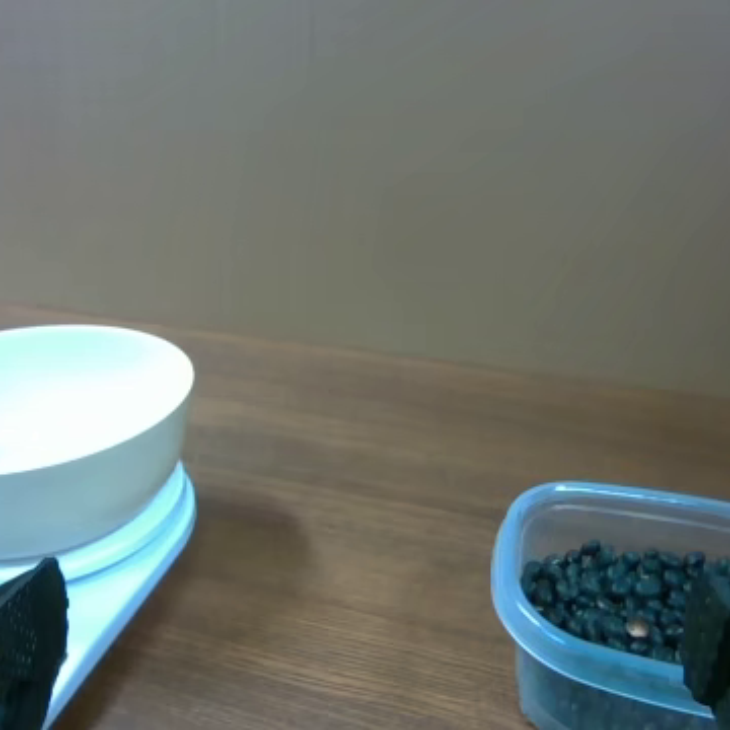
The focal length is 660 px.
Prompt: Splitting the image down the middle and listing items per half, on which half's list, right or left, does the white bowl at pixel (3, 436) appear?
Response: Left.

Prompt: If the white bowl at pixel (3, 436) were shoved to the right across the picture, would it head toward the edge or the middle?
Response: The middle.

